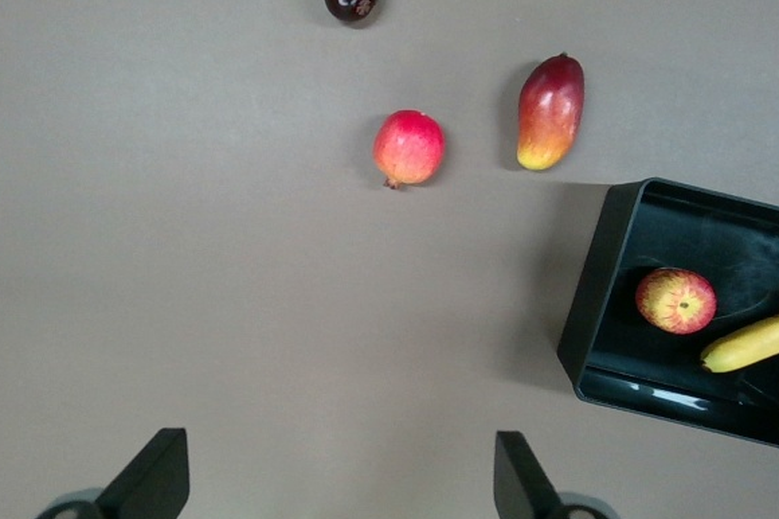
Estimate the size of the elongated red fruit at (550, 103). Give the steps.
Real size ≈ 11.5 cm
Edges: (549, 167), (552, 57)
Size in pixels = √((552 - 549)² + (167 - 57)²) = 110 px
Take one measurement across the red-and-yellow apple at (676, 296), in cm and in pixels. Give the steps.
Real size ≈ 7.0 cm
Edges: (669, 331), (682, 269)
Size in pixels = √((682 - 669)² + (331 - 269)²) = 63 px
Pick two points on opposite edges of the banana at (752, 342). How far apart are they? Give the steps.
Real size ≈ 4.0 cm
Edges: (746, 326), (759, 360)
Size in pixels = √((759 - 746)² + (360 - 326)²) = 36 px
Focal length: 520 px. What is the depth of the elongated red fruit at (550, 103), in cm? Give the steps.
Distance from the camera = focal length × real size / size in pixels = 520 × 11.5 / 110 = 54.4 cm
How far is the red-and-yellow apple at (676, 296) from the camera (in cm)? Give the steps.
Distance from the camera = focal length × real size / size in pixels = 520 × 7.0 / 63 = 57.8 cm
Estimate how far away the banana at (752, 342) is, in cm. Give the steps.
Distance from the camera = focal length × real size / size in pixels = 520 × 4.0 / 36 = 57.8 cm
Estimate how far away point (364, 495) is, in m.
0.698
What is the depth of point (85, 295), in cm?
66.7
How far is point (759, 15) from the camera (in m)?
0.568
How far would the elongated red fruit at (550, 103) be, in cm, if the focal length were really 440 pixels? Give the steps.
Distance from the camera = focal length × real size / size in pixels = 440 × 11.5 / 110 = 46.0 cm
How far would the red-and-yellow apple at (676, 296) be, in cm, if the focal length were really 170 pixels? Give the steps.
Distance from the camera = focal length × real size / size in pixels = 170 × 7.0 / 63 = 18.9 cm
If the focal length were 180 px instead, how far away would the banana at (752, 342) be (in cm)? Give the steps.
Distance from the camera = focal length × real size / size in pixels = 180 × 4.0 / 36 = 20.0 cm
